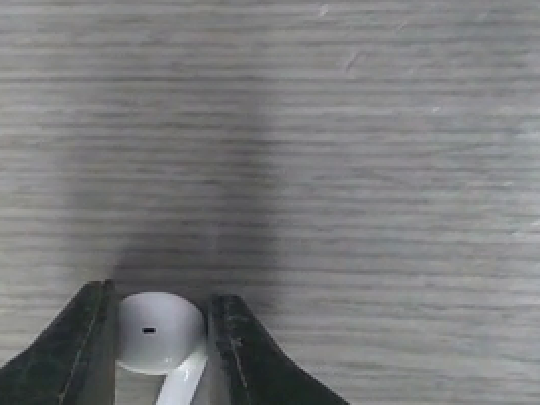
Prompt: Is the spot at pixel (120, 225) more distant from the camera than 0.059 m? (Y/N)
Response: Y

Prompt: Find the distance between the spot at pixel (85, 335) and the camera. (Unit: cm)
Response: 11.5

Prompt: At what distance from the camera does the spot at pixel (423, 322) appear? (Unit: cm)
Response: 15.1

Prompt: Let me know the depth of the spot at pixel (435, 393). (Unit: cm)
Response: 15.4

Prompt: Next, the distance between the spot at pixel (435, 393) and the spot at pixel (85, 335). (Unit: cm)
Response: 7.2

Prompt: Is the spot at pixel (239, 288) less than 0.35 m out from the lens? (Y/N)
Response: Y

